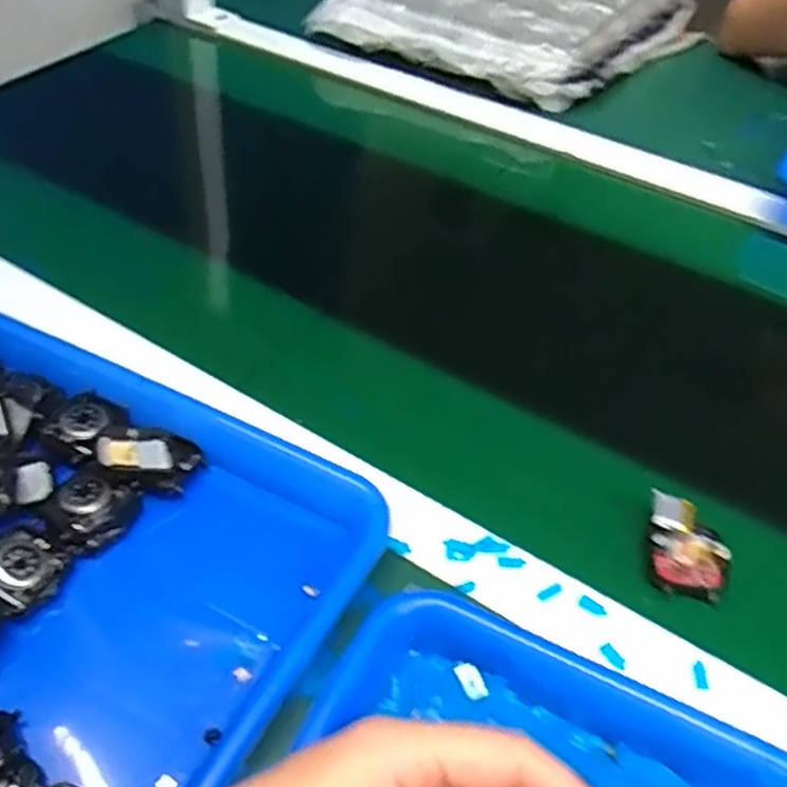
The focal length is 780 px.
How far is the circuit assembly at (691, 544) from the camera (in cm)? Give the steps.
Edges: (654, 489), (716, 602)
Real size ≈ 6.7 cm
Size in pixels = √((716 − 654)² + (602 − 489)²) = 129 px
Depth = focal length × real size ÷ size in pixels = 780 × 6.7 ÷ 129 = 40.5 cm
